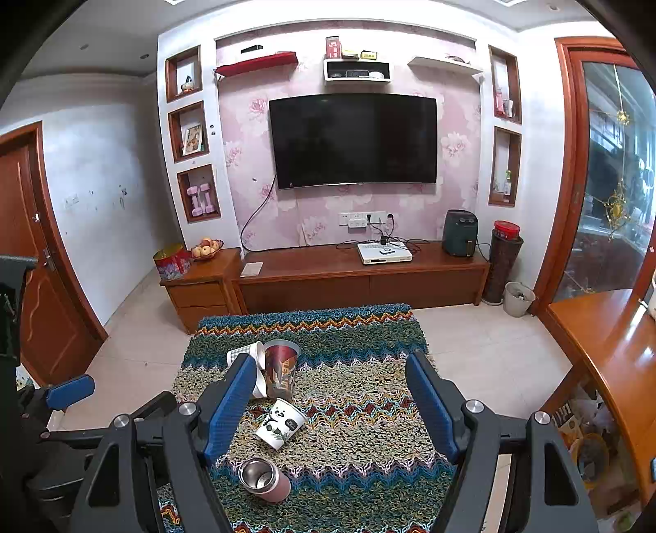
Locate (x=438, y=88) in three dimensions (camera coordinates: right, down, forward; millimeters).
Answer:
(708, -1345, 1182)

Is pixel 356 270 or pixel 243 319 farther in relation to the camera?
pixel 356 270

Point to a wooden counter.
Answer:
[615, 357]

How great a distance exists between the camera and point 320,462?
0.385 m

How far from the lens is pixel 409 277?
5.041ft

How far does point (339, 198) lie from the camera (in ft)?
5.407

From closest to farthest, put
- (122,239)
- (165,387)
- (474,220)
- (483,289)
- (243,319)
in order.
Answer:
(243,319)
(165,387)
(474,220)
(483,289)
(122,239)

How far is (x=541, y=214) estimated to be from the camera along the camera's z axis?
130.7 centimetres

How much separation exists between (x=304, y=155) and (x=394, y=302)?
3.678 feet

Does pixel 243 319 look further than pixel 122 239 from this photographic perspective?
No

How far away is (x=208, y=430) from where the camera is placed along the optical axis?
6.8cm

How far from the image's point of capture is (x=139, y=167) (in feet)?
6.440

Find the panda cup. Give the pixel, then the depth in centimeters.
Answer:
(282,424), 40.0 centimeters

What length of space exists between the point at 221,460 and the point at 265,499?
0.129 meters

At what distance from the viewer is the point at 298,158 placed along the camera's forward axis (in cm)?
144.4

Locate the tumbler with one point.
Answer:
(265,480)

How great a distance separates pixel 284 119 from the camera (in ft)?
4.239

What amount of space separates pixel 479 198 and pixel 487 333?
967 mm

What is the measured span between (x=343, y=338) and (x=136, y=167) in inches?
114.86

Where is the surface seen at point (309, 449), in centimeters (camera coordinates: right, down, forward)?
(-4.3, 30.0, 40.8)
